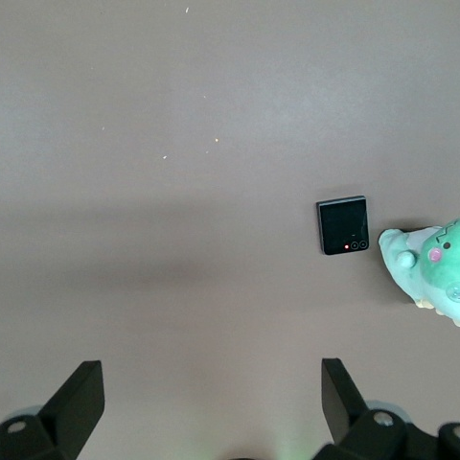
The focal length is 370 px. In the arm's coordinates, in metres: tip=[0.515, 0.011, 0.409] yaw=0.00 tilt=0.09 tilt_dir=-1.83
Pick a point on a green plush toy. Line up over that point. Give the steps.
Green plush toy: pixel (457, 268)
Spot straight below the gripper: (233, 216)
Offset right in the image ≈ 0.258 m
Offset up in the image ≈ -0.038 m
Image right, in the arm's axes = (cos(yaw), sin(yaw)) = (cos(0.00), sin(0.00)) = (1.000, 0.000)
Image up, in the arm's axes = (-sin(yaw), cos(yaw)) = (0.000, 1.000)
Move = offset right × image right + offset up × image up = 0.258 × (1.000, 0.000) + (-0.038) × (0.000, 1.000) = (0.258, -0.038) m
Goal = tip + move = (0.515, 0.011) + (0.258, -0.038) = (0.773, -0.027) m
Distance to move = √(0.258² + (-0.038)²) = 0.261 m
Lined up to begin with (within 0.02 m)? 0.261 ≥ 0.02, so no
